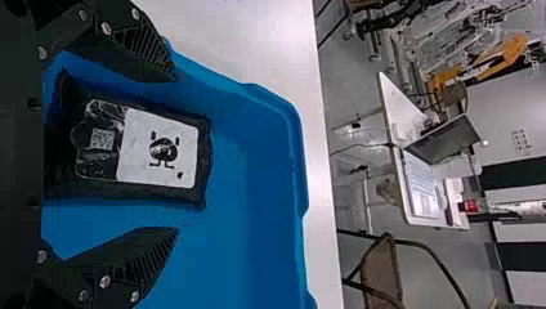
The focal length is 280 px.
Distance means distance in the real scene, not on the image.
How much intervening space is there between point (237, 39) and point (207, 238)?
10.95 inches

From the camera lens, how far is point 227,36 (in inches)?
15.17

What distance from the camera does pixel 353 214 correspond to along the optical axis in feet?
7.046

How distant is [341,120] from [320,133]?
78.66 inches

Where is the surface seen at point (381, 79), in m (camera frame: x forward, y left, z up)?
(1.110, -0.418, 0.296)

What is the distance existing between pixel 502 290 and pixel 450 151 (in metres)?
7.409

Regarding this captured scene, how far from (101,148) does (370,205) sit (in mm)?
2128

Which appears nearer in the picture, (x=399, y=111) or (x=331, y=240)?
(x=331, y=240)

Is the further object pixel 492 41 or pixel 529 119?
pixel 529 119

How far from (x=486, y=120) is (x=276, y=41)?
8192 millimetres

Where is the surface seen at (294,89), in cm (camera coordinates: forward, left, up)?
(47.9, -3.0, 11.0)

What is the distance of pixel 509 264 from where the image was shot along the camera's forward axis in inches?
251.93

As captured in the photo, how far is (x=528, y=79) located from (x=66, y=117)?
8729mm

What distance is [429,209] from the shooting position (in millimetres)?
1111

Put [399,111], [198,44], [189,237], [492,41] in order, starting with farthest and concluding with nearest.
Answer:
[492,41] → [399,111] → [198,44] → [189,237]

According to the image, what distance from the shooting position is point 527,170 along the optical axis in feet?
20.720

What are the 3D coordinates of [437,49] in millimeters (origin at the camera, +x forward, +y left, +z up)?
(4826, -2790, 1810)

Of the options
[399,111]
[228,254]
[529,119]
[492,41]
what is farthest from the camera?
[529,119]

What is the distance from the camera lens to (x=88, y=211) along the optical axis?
20.8 centimetres

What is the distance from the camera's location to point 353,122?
48.96 inches

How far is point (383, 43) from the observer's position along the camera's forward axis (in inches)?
151.85

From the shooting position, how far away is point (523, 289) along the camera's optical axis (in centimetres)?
616.5

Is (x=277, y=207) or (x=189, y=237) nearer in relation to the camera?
(x=189, y=237)
